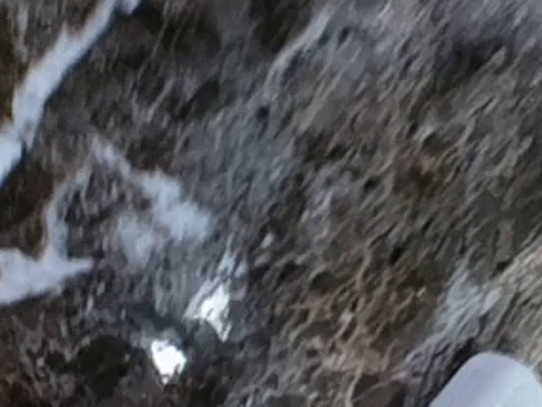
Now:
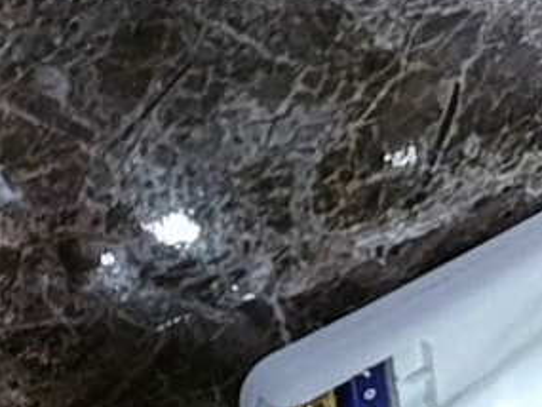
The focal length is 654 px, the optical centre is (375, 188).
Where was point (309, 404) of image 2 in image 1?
out of view
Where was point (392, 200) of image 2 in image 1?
out of view
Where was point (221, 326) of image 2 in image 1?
out of view
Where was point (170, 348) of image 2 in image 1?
out of view
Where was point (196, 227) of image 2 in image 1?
out of view
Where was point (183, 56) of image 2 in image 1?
out of view
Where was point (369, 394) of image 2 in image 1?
out of view
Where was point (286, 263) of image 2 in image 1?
out of view
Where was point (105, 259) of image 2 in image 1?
out of view
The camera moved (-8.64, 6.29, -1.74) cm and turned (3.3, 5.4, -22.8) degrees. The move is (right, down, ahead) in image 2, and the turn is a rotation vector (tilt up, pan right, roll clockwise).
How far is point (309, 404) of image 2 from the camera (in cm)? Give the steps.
Same point in image 1: out of view, so can't triangulate
Depth ≈ 10.7 cm
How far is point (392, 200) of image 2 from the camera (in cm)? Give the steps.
Same point in image 1: out of view, so can't triangulate
Depth ≈ 12.5 cm
